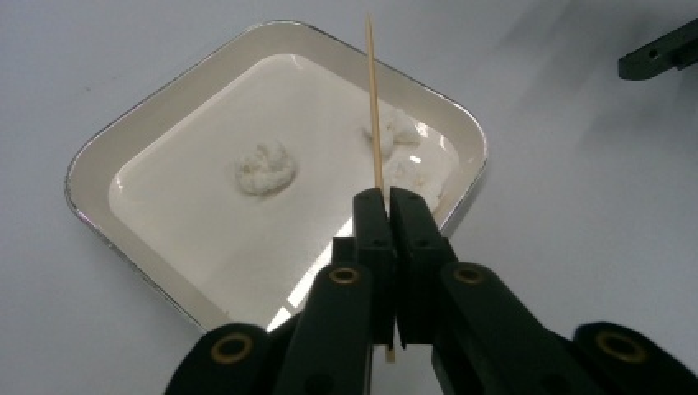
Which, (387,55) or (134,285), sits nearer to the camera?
(134,285)

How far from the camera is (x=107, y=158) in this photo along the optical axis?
16.6 cm

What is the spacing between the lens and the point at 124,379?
133mm

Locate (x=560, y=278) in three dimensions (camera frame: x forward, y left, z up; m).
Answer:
(0.157, -0.093, -0.036)

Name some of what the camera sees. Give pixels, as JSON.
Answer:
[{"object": "thin wooden skewer", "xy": [374, 116]}]

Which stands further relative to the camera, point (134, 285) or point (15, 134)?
point (15, 134)

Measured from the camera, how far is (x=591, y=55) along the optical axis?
9.01 inches

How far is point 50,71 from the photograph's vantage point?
206mm

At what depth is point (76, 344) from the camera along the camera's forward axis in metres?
0.138

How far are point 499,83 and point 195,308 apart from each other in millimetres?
202

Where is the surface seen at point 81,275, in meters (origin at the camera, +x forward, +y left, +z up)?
(0.151, 0.114, -0.033)

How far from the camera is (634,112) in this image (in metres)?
0.205

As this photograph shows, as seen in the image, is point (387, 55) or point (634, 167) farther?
point (387, 55)

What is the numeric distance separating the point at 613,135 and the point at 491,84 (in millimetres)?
72

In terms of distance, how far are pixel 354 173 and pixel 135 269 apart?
0.332ft

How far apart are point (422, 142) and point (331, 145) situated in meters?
0.047

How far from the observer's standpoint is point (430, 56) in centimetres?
22.4

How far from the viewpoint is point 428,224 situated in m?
0.086
